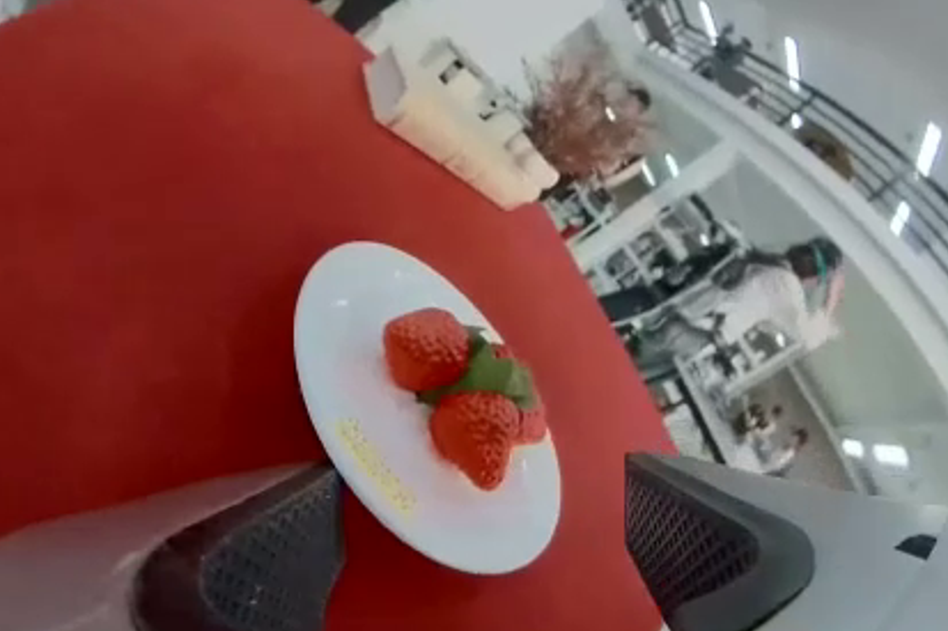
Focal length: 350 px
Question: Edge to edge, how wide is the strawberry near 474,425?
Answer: Approx. 32 millimeters

